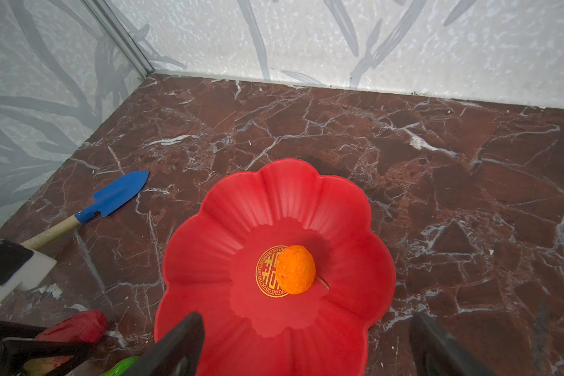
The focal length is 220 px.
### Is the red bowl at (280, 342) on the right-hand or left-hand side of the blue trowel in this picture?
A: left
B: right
B

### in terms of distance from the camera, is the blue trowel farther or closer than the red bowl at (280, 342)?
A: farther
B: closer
A

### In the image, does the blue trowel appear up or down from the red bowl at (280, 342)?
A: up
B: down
A

